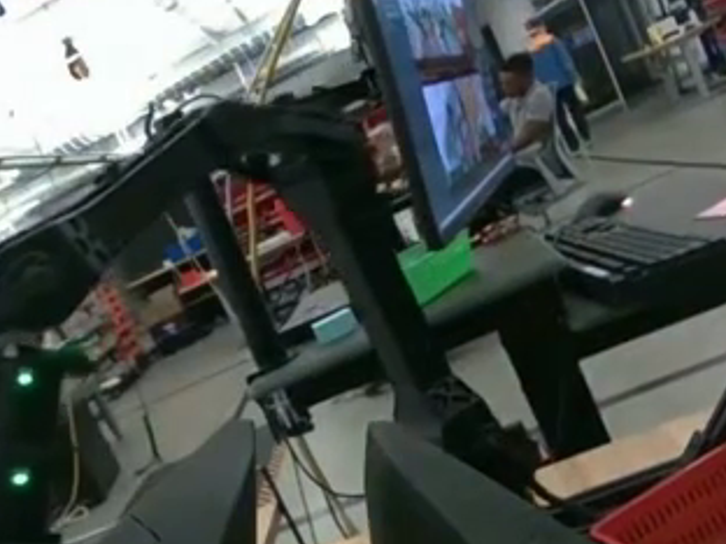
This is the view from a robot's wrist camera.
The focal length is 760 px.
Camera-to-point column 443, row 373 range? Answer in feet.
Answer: Roughly 2.0 feet.
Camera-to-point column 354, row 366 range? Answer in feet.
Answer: Roughly 3.4 feet.
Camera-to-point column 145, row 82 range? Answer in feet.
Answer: Roughly 15.1 feet.
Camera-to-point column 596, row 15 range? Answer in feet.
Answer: Roughly 15.7 feet.
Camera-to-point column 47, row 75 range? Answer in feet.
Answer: Roughly 14.9 feet.
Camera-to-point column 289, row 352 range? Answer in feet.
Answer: Roughly 3.7 feet.
